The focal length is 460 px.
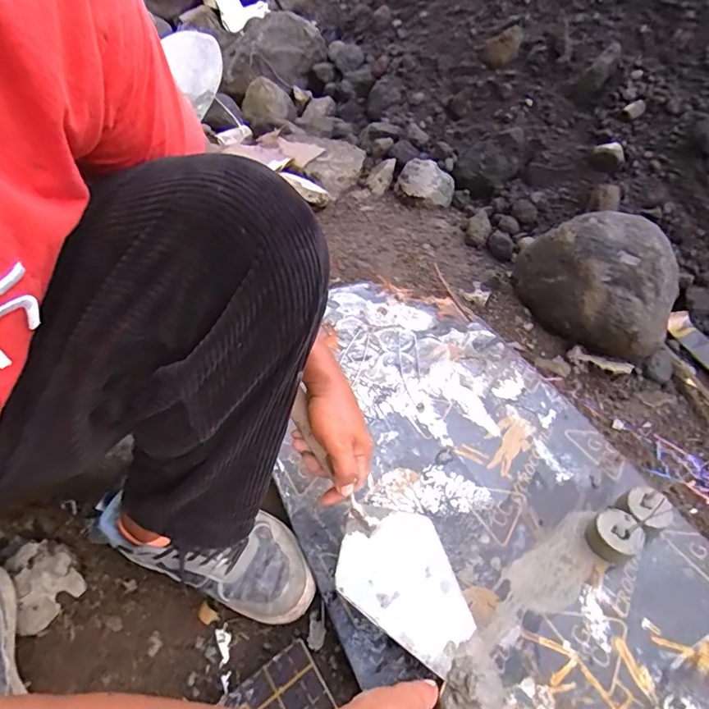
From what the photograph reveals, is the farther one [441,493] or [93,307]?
[441,493]

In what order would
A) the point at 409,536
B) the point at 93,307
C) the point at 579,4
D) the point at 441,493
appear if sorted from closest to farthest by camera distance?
the point at 93,307 → the point at 409,536 → the point at 441,493 → the point at 579,4

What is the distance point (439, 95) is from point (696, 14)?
57.5 centimetres

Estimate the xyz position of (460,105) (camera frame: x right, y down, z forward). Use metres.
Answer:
(0.268, -0.628, 1.167)

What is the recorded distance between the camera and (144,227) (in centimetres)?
27.2

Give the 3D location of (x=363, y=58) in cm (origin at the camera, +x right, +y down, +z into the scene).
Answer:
(2.6, -89.8, 140.4)

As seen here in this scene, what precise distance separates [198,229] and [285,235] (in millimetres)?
51

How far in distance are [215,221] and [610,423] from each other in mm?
716

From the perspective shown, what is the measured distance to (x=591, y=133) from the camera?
3.533 feet

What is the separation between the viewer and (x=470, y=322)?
0.84m

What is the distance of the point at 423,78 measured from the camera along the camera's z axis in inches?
49.37

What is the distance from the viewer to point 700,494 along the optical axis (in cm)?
66.1

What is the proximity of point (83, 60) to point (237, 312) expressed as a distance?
5.65 inches

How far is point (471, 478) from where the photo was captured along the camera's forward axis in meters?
0.62

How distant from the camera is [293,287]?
0.30m

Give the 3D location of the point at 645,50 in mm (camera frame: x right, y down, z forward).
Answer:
(658, -688, 1047)

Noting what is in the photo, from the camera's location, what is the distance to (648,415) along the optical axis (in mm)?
783

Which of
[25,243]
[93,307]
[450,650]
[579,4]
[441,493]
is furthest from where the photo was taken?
[579,4]

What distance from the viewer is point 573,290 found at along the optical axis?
0.81m

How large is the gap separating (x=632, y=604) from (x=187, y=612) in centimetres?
51.5

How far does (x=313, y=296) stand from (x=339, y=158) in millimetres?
991

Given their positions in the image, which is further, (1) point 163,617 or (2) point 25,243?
(1) point 163,617

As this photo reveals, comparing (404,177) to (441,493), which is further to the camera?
(404,177)
